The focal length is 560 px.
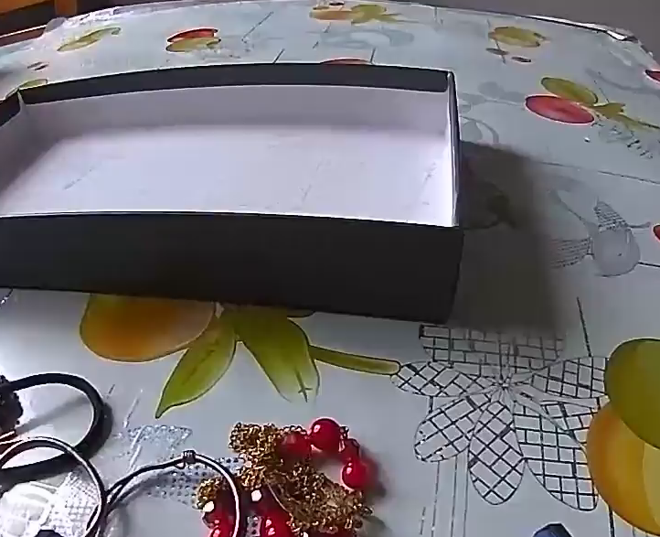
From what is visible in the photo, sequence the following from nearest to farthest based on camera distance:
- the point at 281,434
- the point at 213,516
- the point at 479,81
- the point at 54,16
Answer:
the point at 213,516, the point at 281,434, the point at 479,81, the point at 54,16

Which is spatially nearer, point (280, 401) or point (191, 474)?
point (191, 474)

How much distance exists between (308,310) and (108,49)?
0.492m

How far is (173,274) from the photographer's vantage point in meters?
0.208

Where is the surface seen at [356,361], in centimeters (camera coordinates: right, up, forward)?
(0.9, -3.1, 18.9)

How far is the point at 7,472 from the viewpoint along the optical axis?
6.02 inches

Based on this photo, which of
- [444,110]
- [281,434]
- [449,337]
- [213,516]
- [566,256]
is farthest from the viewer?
[444,110]

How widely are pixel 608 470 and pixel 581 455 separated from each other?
0.010 m

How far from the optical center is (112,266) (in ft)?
0.689

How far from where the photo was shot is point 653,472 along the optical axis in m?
0.149

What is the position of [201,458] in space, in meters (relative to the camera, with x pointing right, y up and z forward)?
(-0.038, -0.055, 0.156)

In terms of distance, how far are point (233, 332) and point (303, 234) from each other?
0.046 m

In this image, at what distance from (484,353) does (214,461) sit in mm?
99

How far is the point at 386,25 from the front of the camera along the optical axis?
551 mm

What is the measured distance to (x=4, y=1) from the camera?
765 mm

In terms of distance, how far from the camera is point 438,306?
197 mm

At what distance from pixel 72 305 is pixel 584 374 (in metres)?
0.202

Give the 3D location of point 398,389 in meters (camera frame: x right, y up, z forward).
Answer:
(0.022, -0.039, 0.179)

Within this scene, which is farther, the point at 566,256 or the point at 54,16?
the point at 54,16

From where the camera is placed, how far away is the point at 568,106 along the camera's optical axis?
382 mm

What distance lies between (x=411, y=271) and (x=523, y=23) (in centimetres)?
54.2

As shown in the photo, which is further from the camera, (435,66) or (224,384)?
(435,66)

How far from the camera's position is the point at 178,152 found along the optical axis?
31.6cm
